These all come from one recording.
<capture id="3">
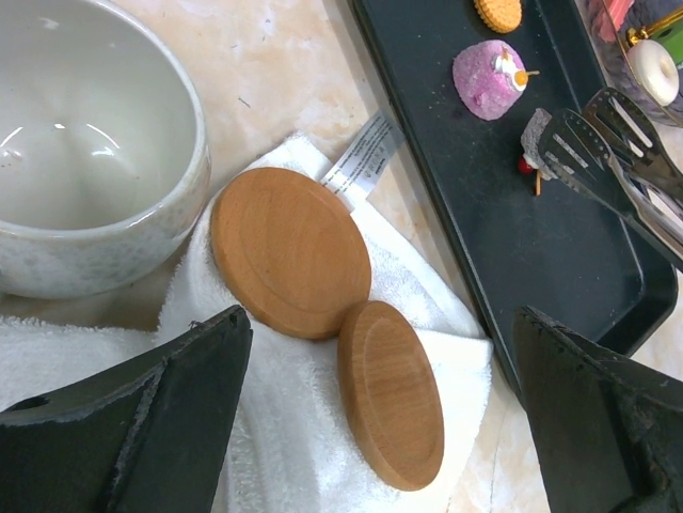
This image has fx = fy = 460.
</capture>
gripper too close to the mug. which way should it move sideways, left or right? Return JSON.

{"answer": "right"}

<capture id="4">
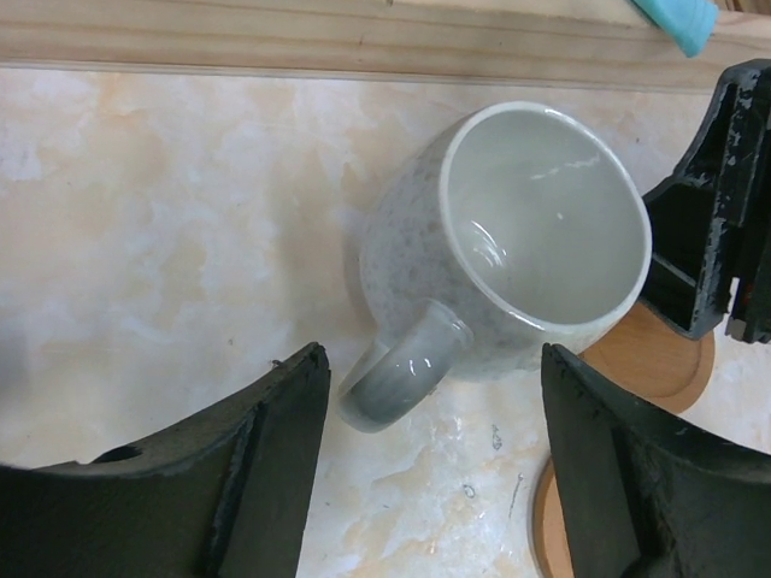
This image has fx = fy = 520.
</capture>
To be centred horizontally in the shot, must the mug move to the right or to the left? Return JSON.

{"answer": "left"}

